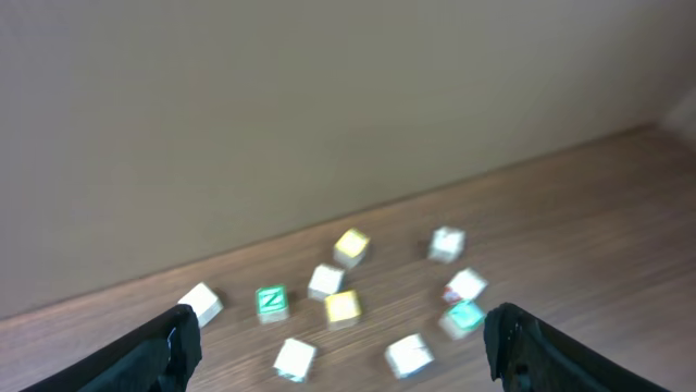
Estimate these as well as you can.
<question>Does the gap between the lens and the point at (x=533, y=53) exceed 600 millimetres?
[A] No
[B] Yes</question>
<answer>[A]</answer>
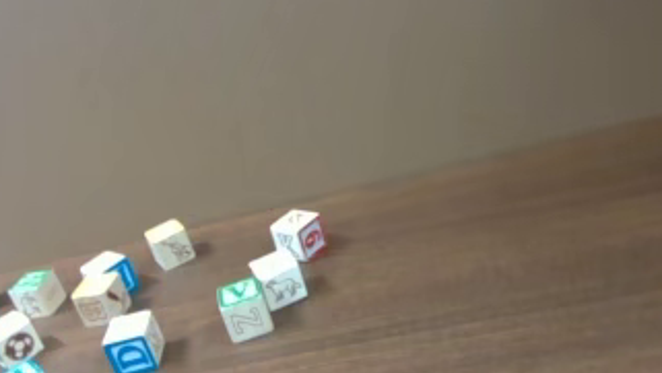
<question>Does the gap between the lens and the point at (x=429, y=312) exceed 1000 millimetres?
[A] No
[B] Yes</question>
<answer>[A]</answer>
